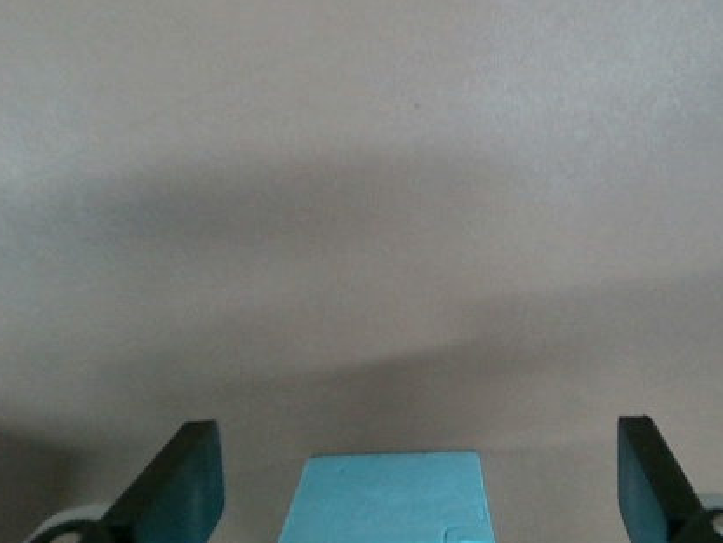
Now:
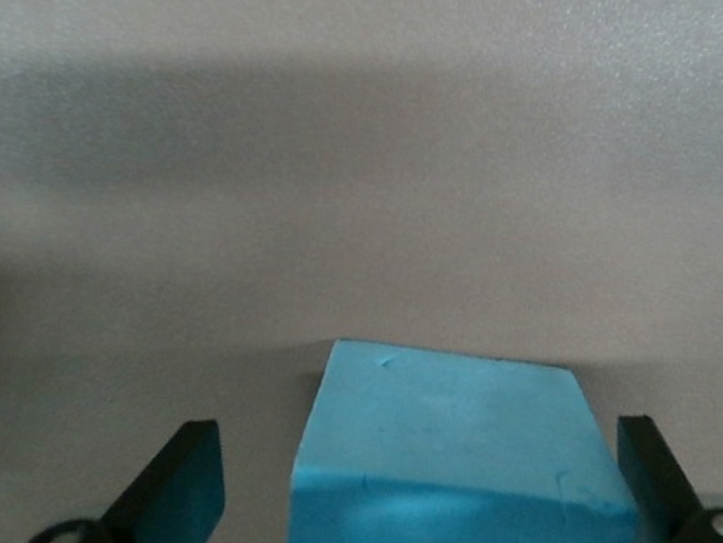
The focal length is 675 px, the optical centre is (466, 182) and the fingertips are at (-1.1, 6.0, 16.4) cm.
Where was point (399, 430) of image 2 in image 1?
[345, 516]
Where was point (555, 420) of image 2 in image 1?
[454, 491]
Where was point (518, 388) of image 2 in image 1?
[433, 472]
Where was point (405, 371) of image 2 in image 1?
[354, 473]
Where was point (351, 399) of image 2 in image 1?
[315, 500]
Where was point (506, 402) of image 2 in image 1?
[422, 484]
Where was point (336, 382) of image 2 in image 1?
[305, 490]
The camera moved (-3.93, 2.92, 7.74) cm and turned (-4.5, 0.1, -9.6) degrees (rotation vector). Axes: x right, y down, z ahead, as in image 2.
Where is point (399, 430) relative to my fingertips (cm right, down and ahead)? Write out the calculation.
Same point in image 1: (345, 516)
Lens distortion: small
Without the rotation = (345, 516) rotated by (4.5, -0.1, 9.6) degrees = (300, 429)
Parallax in x = 300 − 399 = -99 px
Pixels from centre = 300 − 466 = -166 px
Depth = (focal length × move right − pixels from centre × move ahead) / parallax = (675 × (-3.93) − (-166) × 7.74) / (-99) = (-2652.75 − (-1284.84)) / (-99) = -1367.91 / (-99) = 13.8 cm
Right of the camera = (x − centre x) × depth / focal length = (399 − 466) × 13.8 / 675 = -1.4 cm
Down from the camera = (y − centre y) × depth / focal length = (430 − 182) × 13.8 / 675 = 5.1 cm
Offset = (right, down, depth) − fingertips = (-1.4, 5.1, 13.8) − (-1.1, 6.0, 16.4) = (-0.3, -0.9, -2.6) cm
Is that point where the fingertips would close? maybe
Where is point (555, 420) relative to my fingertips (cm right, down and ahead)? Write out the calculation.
Same point in image 1: (454, 491)
Lens distortion: small
Without the rotation = (454, 491) rotated by (4.5, -0.1, 9.6) degrees = (408, 423)
Parallax in x = 408 − 555 = -147 px
Pixels from centre = 408 − 466 = -58 px
Depth = (focal length × move right − pixels from centre × move ahead) / parallax = (675 × (-3.93) − (-58) × 7.74) / (-147) = (-2652.75 − (-448.92)) / (-147) = -2203.83 / (-147) = 15.0 cm
Right of the camera = (x − centre x) × depth / focal length = (555 − 466) × 15.0 / 675 = 2.0 cm
Down from the camera = (y − centre y) × depth / focal length = (420 − 182) × 15.0 / 675 = 5.3 cm
Offset = (right, down, depth) − fingertips = (2.0, 5.3, 15.0) − (-1.1, 6.0, 16.4) = (3.1, -0.7, -1.4) cm
Is that point where the fingertips would close? maybe
